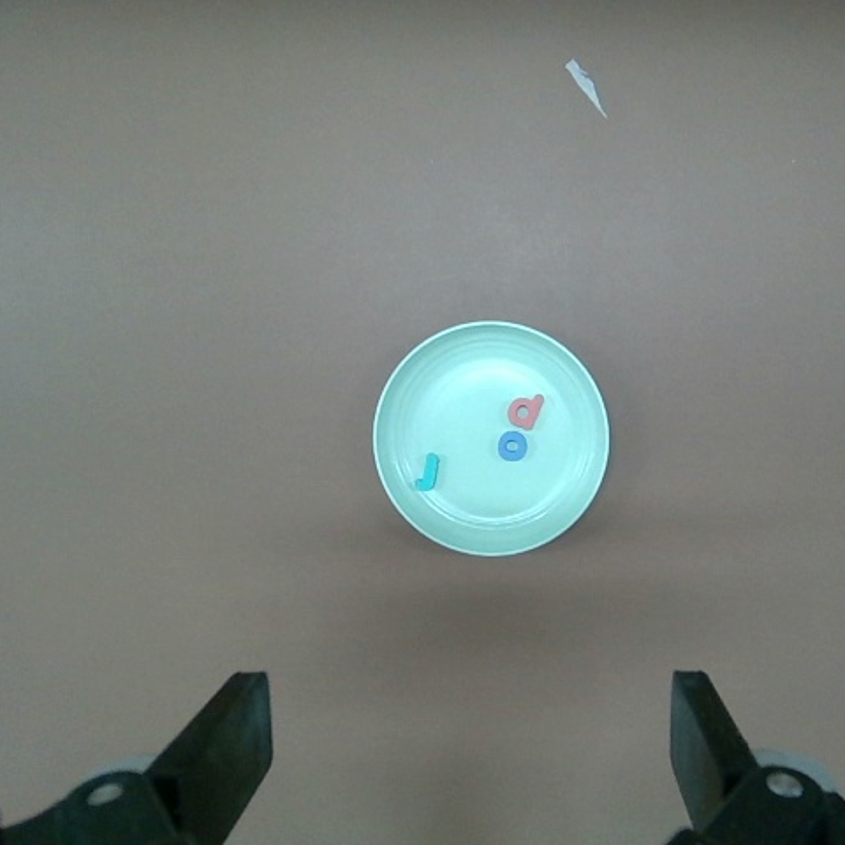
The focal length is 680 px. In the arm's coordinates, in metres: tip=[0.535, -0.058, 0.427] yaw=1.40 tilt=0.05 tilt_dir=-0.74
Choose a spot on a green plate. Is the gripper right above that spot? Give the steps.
Green plate: at (488, 483)
Where the gripper would land: (518, 436)
Error right in the image ≈ -0.027 m
Error up in the image ≈ -0.039 m
Image right, in the arm's axes = (cos(yaw), sin(yaw)) = (cos(1.40), sin(1.40)) = (0.170, 0.985)
Image up, in the arm's axes = (-sin(yaw), cos(yaw)) = (-0.985, 0.170)
Move = error right × image right + error up × image up = -0.027 × (0.170, 0.985) + (-0.039) × (-0.985, 0.170) = (0.034, -0.033) m
Goal = tip + move = (0.535, -0.058) + (0.034, -0.033) = (0.569, -0.091) m
Distance to move = √(0.034² + (-0.033)²) = 0.047 m
Lined up (within 0.02 m)? 0.047 ≥ 0.02, so no
